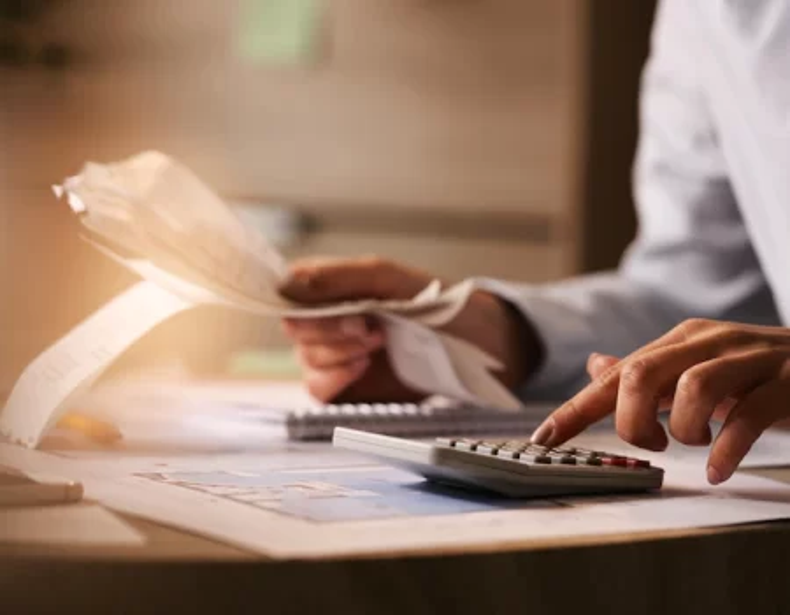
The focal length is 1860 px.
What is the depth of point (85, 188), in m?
1.184
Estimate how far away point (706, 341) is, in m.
1.022
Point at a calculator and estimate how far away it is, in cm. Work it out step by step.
Pixel: (508, 466)
Edge pixels: (332, 441), (662, 480)
Size in pixels = √((662 - 332)² + (480 - 441)²) = 332 px
Real size ≈ 17.0 cm
Distance from the camera = focal length · real size / size in pixels = 1860 · 17.0 / 332 = 95.2 cm
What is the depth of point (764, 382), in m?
1.006
